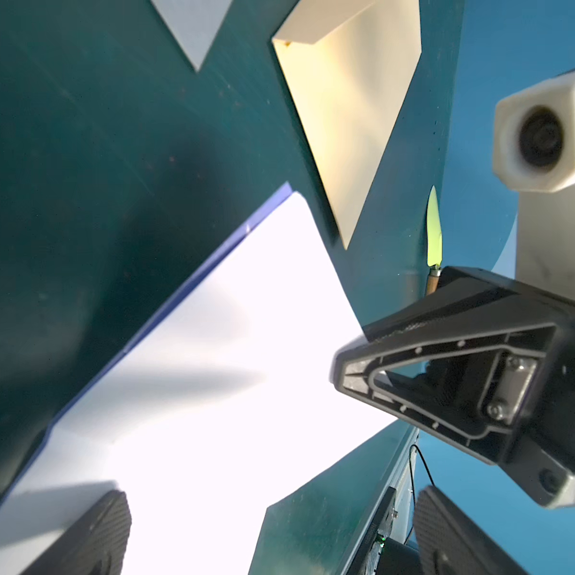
To grasp the smooth tan paper envelope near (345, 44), the jaws have to slide right.
The remaining forward travel before the fingers are even with the smooth tan paper envelope is 14.1 cm.
In the gripper frame, the vertical correction needed to align with the smooth tan paper envelope is 12.6 cm up.
